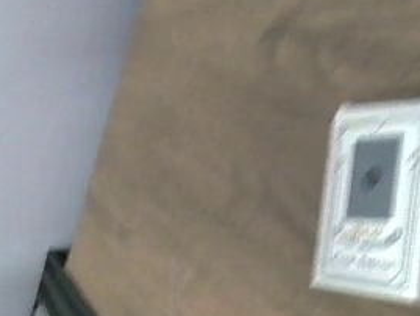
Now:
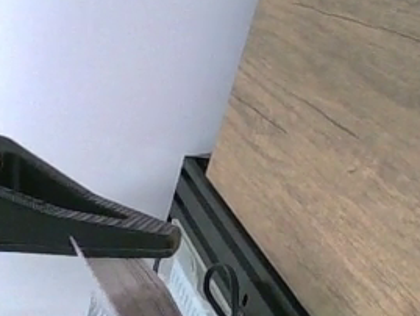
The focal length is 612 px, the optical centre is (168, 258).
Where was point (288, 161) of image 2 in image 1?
[131, 261]
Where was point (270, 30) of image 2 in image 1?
[116, 148]
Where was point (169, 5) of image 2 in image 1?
[30, 121]
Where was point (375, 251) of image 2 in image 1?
out of view
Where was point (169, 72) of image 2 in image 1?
[32, 177]
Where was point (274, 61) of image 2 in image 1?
[119, 175]
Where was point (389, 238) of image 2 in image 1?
out of view
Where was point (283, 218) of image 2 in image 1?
[128, 309]
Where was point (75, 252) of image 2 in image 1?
moved
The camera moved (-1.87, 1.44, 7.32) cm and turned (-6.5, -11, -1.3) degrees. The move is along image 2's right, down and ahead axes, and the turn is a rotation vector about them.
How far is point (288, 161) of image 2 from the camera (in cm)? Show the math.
In image 1: (131, 261)
Lens distortion: small
With the camera's turn undone = (131, 261) rotated by (6.5, 11, 1.3) degrees = (250, 191)
Parallax in x = 250 - 288 = -38 px
Pixels from centre = 250 - 168 = 82 px
Depth = (focal length * move right - pixels from centre * move ahead) / parallax = (612 * (-1.87) - 82 * 7.32) / (-38) = (-1144.44 - 600.24) / (-38) = -1744.68 / (-38) = 45.9 cm
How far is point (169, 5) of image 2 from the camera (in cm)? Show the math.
In image 1: (30, 121)
Lens distortion: small
With the camera's turn undone = (30, 121) rotated by (6.5, 11, 1.3) degrees = (151, 48)
Parallax in y = 48 - 5 = 43 px
Pixels from centre = 48 - 258 = -210 px
Depth = (focal length * move down - pixels from centre * move ahead) / parallax = (612 * 1.44 - (-210) * 7.32) / 43 = (881.28 - (-1537.2)) / 43 = 2418.48 / 43 = 56.2 cm
